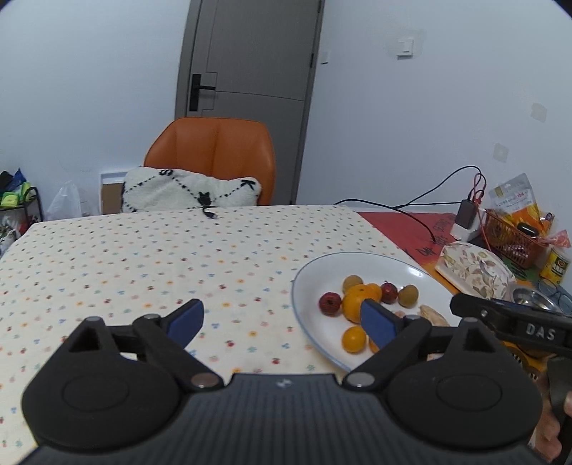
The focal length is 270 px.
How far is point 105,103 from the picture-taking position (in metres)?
1.16

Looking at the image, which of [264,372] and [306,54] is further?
[306,54]

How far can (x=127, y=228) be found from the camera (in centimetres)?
39.5

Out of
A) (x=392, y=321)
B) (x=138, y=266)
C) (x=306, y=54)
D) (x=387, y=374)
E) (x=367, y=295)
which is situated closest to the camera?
(x=387, y=374)

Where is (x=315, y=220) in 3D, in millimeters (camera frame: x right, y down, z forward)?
(61, -36, 510)

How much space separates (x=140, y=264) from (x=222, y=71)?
1470 millimetres

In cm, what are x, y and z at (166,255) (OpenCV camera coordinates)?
(-16.2, 2.3, 34.5)

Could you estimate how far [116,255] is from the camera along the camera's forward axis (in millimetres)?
325

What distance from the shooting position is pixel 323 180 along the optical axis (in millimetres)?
1593

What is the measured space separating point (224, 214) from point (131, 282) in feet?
0.78

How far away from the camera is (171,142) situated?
0.83m

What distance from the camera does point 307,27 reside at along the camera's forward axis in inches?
53.26

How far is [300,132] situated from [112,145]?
123.8 cm

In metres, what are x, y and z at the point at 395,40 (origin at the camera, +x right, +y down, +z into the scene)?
(0.505, -0.897, 0.871)

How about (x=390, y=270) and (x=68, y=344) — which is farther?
(x=390, y=270)

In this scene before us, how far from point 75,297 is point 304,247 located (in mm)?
333

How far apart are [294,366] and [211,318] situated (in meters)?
0.10

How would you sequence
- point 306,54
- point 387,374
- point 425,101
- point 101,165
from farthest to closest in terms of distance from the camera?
point 306,54
point 101,165
point 425,101
point 387,374

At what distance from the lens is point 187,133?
2.804 feet

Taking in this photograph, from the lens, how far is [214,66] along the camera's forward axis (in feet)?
4.29

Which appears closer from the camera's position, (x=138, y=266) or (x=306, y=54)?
(x=138, y=266)

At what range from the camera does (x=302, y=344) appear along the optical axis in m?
0.24

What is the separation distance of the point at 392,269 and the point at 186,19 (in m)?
1.70
